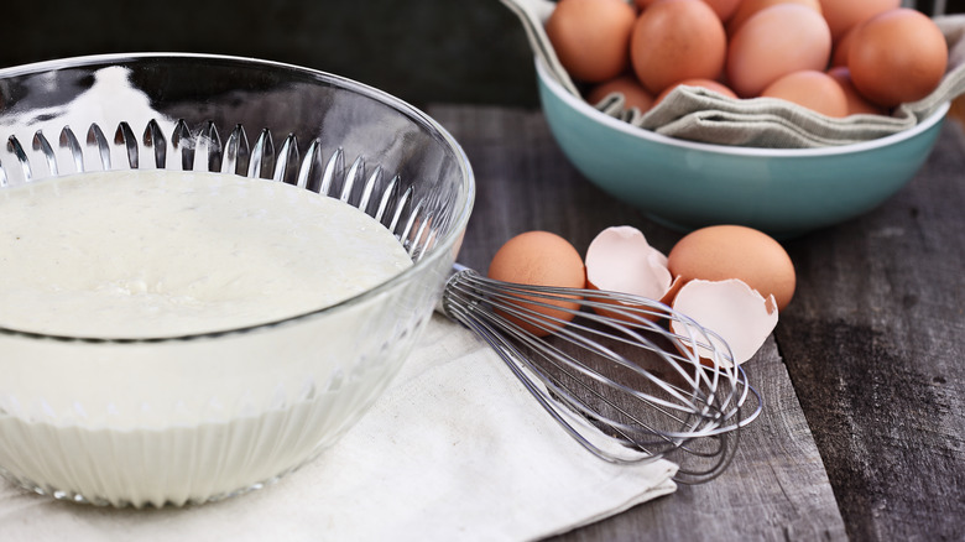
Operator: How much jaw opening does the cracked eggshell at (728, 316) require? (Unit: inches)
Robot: 1.8in.
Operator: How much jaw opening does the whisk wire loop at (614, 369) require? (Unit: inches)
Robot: 2.7in.
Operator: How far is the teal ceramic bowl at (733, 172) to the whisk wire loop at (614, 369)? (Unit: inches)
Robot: 5.2in.
